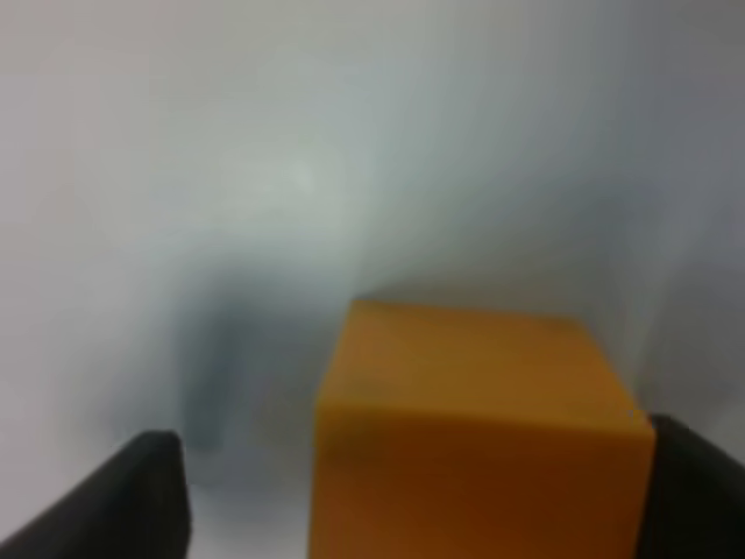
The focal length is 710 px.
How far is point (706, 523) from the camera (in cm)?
9.4
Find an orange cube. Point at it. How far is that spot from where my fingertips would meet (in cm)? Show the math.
Where the fingertips would meet: pixel (389, 457), depth ≈ 12.0 cm
Orange cube: pixel (476, 420), depth ≈ 8.8 cm
Ahead = object depth - fingertip depth = 8.8 - 12.0 = -3.2 cm
Right of the fingertips ≈ 1.0 cm
Down from the fingertips ≈ -1.2 cm
Straight-line distance = √(ahead² + right² + down²) = √((-3.2)² + 1.0² + (-1.2)²) = 3.6 cm
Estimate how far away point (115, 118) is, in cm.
11.3
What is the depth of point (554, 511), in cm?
9.0
